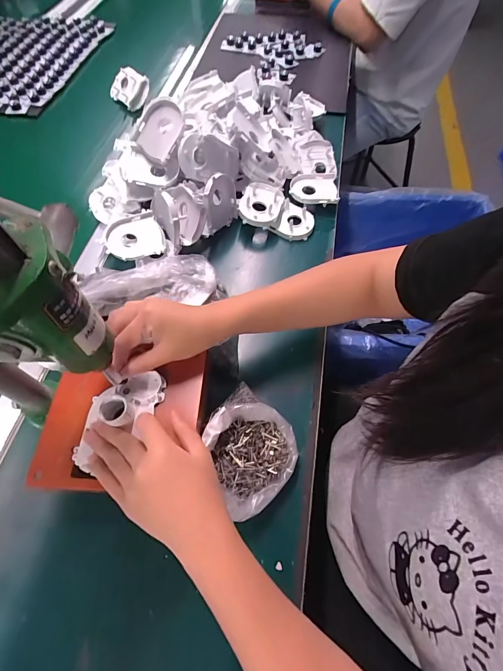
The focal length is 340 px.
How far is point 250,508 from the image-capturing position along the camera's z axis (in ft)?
1.092

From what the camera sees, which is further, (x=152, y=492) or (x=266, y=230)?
(x=266, y=230)

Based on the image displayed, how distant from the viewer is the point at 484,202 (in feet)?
2.435

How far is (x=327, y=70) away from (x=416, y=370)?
2.801ft

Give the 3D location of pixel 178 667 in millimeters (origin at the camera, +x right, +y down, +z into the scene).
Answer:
(-63, 288, 293)

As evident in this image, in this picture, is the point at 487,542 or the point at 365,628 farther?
the point at 365,628

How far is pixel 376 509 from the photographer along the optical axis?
1.093 ft

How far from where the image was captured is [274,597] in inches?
10.45

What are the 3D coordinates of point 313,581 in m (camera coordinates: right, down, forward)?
(0.080, 0.316, 0.434)

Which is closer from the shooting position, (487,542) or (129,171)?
(487,542)

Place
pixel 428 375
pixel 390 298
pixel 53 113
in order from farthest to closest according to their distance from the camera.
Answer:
pixel 53 113, pixel 390 298, pixel 428 375

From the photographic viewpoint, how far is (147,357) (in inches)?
12.75

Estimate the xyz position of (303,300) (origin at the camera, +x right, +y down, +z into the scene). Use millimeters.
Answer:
(60, -40, 386)

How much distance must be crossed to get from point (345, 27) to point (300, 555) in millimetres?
1042

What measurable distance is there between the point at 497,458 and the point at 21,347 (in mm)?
318

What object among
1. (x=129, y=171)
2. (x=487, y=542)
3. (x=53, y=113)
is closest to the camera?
(x=487, y=542)

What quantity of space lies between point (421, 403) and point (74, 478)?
313 mm

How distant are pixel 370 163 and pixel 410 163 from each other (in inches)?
10.76

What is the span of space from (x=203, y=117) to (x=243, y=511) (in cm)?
52.8

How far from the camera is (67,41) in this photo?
834 millimetres

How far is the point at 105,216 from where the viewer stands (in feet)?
1.816

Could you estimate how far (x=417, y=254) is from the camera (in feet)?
1.072

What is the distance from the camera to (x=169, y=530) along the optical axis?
264 millimetres
